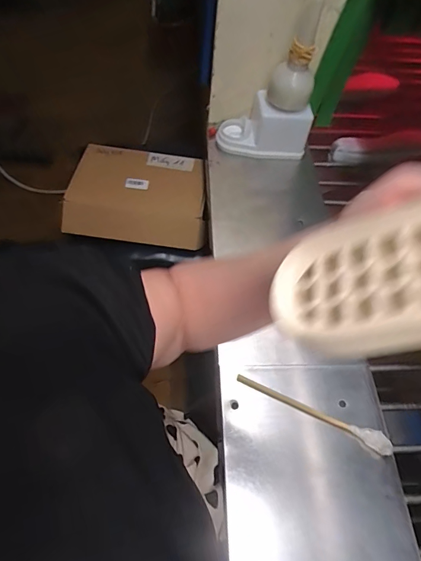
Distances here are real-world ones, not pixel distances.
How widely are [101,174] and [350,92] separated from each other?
645mm

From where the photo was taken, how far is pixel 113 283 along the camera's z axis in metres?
0.256

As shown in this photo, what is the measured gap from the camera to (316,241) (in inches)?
9.80

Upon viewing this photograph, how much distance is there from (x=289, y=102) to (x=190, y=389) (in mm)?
920

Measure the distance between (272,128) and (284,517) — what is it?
69.9 cm

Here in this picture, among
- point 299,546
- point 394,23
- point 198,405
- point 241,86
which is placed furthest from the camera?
point 198,405

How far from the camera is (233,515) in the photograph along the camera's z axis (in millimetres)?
498

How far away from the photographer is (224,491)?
510 millimetres

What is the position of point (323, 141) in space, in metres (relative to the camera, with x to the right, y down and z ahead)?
(0.278, -0.343, 0.955)

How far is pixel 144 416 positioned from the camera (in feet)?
0.865

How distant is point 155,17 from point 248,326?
250.3 cm

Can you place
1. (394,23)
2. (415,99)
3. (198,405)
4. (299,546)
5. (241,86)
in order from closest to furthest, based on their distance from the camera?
(299,546), (394,23), (241,86), (415,99), (198,405)

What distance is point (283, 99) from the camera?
2.525ft

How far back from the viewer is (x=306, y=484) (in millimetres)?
514

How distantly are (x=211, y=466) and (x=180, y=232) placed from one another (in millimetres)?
477

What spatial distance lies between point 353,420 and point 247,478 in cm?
17.2

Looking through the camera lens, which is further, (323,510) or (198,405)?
(198,405)

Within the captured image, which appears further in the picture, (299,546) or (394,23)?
(394,23)

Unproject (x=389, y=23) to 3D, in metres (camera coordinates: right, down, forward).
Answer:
(0.329, -0.471, 0.710)

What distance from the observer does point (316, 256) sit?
246 millimetres

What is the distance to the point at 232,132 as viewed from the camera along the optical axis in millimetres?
849

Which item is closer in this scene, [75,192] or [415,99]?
[75,192]

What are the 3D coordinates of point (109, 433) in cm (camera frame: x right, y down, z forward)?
(-6.8, 10.3, 26.1)
